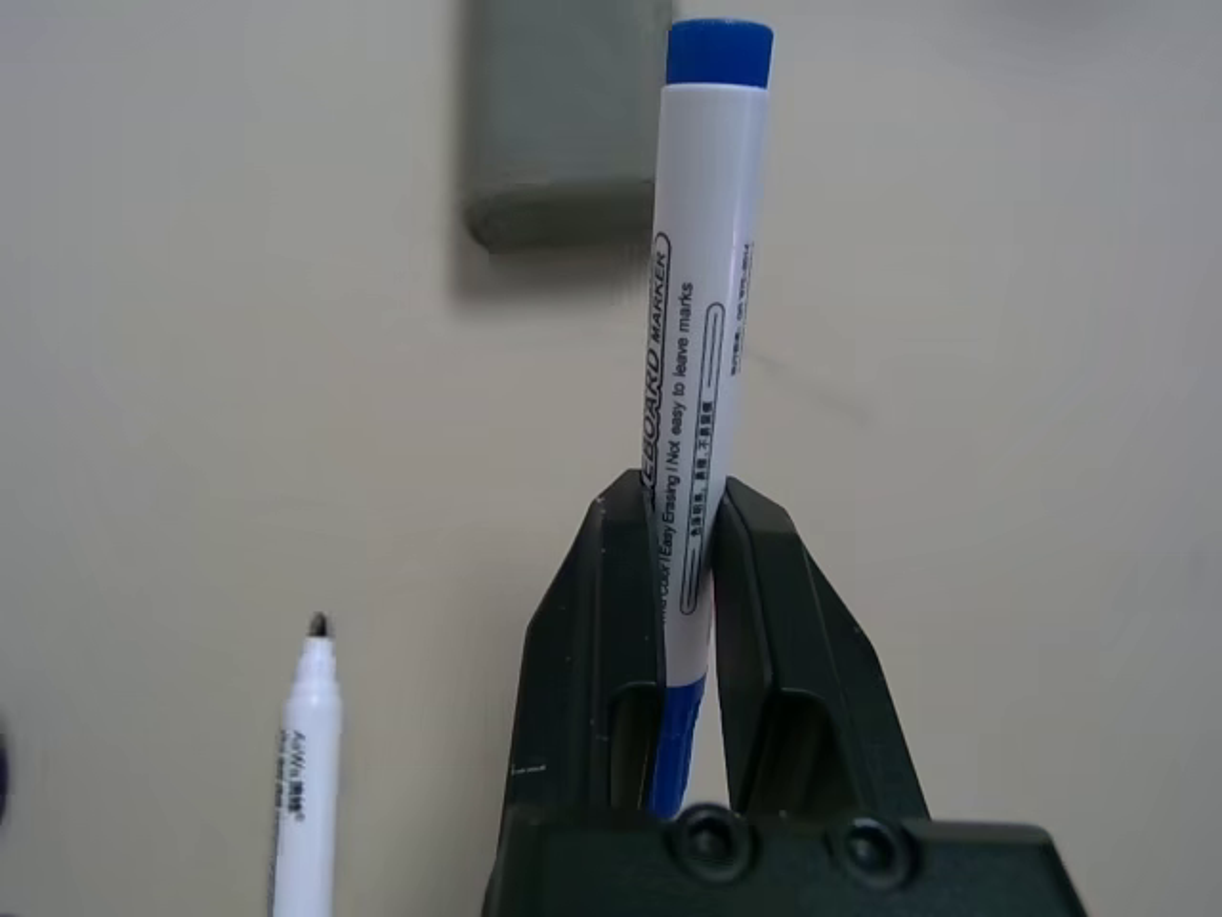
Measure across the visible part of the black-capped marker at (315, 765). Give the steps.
True size ≈ 1.4 cm
Endpoints: (277, 764), (338, 766)
Size in the image = √((338 − 277)² + (766 − 764)²) = 61 px
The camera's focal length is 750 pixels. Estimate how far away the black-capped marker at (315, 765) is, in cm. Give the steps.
Depth = focal length × true size / size in the image = 750 × 1.4 / 61 = 17.2 cm
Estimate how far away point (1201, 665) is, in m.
0.182
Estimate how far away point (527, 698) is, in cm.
8.1
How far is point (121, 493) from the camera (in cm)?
21.1
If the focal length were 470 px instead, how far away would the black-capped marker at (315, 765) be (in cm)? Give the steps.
Depth = focal length × true size / size in the image = 470 × 1.4 / 61 = 10.8 cm
